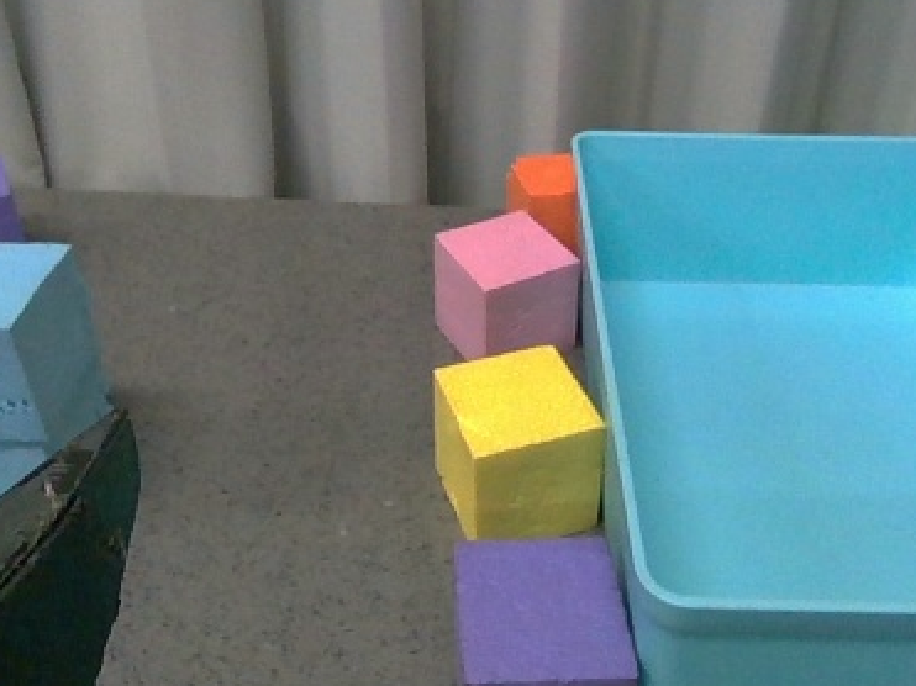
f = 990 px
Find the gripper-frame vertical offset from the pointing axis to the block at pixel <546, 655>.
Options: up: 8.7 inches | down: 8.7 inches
down: 8.7 inches
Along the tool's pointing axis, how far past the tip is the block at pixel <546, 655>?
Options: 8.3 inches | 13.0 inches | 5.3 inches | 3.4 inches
5.3 inches
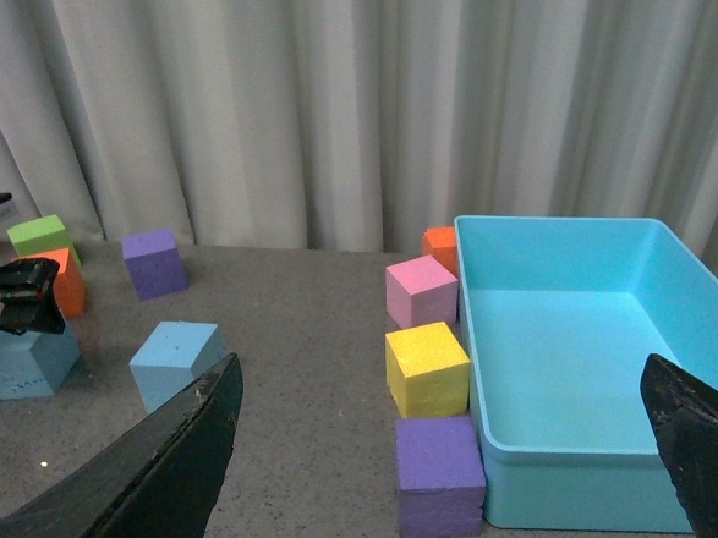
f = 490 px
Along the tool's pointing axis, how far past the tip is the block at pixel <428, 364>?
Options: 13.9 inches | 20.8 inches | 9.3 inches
9.3 inches
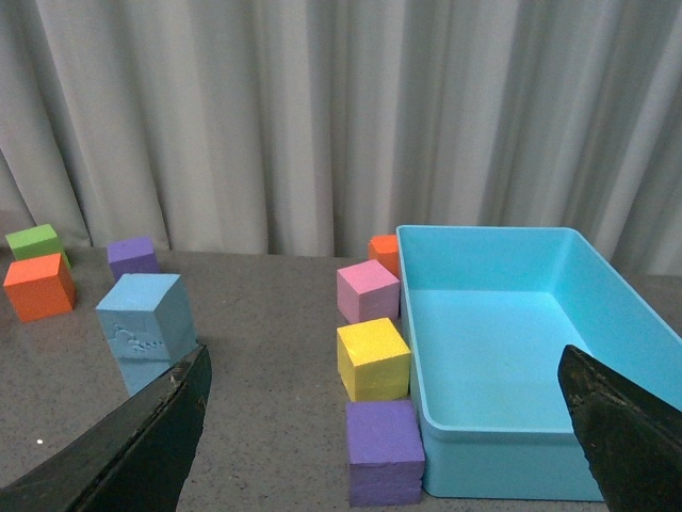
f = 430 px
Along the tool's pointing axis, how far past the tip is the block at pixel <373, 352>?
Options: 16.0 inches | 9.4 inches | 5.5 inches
9.4 inches
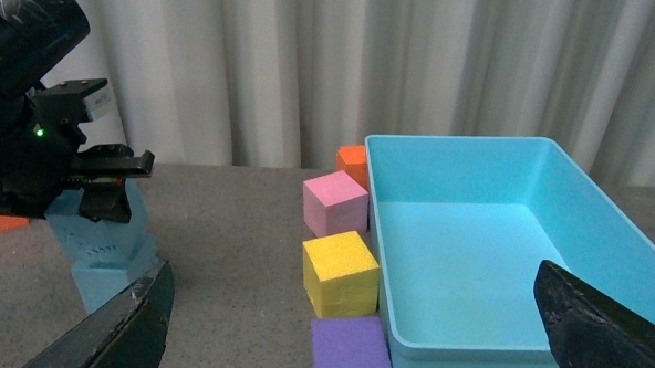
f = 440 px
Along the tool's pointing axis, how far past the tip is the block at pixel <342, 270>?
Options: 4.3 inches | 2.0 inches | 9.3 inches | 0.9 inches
9.3 inches
